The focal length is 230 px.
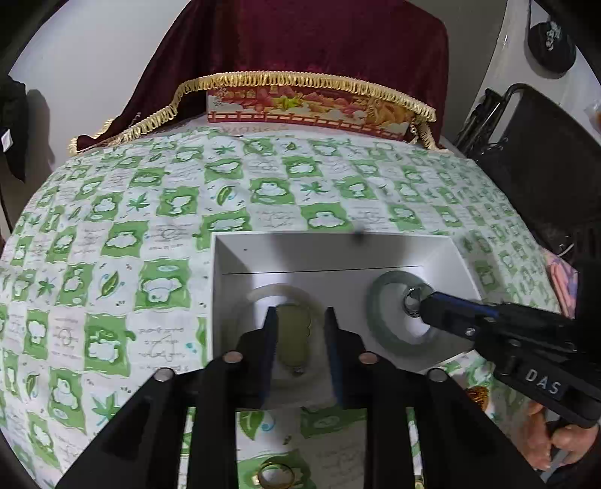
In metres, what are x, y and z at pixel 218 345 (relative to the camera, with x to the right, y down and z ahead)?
(-0.043, 0.046, 0.108)

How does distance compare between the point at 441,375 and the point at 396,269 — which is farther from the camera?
the point at 396,269

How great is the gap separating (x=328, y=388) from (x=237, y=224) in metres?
0.145

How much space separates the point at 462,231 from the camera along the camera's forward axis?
0.258 meters

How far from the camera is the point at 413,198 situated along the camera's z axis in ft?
0.904

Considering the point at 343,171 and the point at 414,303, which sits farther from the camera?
the point at 343,171

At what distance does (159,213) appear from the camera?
18.5cm

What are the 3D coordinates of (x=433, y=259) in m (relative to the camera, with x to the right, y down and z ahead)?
(0.119, 0.003, 0.185)

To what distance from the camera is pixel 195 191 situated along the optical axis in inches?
8.31

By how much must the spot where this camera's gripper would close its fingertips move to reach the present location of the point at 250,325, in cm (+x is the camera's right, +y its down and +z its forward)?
(-3.3, 1.0, 1.2)

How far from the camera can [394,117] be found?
379 mm

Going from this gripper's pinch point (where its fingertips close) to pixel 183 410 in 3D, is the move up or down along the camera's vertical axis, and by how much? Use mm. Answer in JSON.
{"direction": "down", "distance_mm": 18}

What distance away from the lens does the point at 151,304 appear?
133 millimetres

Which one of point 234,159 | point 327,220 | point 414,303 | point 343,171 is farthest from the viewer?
point 343,171

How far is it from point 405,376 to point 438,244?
0.142 meters

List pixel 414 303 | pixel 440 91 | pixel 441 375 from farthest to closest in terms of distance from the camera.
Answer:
pixel 440 91
pixel 414 303
pixel 441 375

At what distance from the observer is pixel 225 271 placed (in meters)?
0.157

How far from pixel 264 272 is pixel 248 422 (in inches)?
4.09

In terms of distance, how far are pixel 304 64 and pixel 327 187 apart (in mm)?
235

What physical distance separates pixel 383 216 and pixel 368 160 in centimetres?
13.0

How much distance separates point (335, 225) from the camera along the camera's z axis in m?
0.208

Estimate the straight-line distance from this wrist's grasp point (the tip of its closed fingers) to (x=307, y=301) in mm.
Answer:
30

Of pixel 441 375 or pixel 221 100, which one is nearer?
pixel 441 375

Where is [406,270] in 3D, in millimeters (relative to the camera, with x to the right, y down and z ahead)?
(95, 13, 193)

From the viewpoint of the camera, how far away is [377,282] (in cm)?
17.3

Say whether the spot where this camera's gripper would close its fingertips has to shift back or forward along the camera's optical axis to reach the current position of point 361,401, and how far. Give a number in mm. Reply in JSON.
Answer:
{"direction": "back", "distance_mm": 66}

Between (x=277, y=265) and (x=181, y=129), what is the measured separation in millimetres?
327
